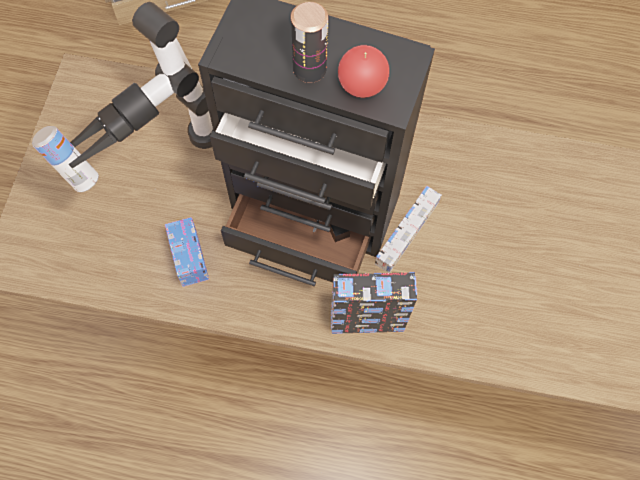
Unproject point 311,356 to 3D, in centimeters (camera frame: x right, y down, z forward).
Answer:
(-2.7, 37.5, 243.2)

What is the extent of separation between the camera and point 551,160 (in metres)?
1.763

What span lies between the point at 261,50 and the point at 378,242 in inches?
20.84

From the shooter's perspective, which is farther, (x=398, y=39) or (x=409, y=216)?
(x=409, y=216)

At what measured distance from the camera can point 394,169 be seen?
50.61 inches

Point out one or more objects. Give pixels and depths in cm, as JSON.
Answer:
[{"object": "box", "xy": [186, 252], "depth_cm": 158.9}]

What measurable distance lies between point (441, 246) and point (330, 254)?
0.817 feet

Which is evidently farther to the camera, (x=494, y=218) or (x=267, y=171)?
(x=494, y=218)

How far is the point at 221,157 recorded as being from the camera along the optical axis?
1.359 m

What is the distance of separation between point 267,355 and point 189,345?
10.02 inches

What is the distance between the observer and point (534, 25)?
9.660 feet

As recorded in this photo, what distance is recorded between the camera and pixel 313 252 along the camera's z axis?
1.647m

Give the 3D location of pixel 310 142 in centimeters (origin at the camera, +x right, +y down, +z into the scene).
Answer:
(-1.5, -15.7, 121.6)

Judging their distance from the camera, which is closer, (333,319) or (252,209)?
(333,319)

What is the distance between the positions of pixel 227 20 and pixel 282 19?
90 millimetres

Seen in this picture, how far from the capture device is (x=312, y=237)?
1661 mm

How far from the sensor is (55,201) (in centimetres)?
171.0

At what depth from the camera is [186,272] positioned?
1.572 m
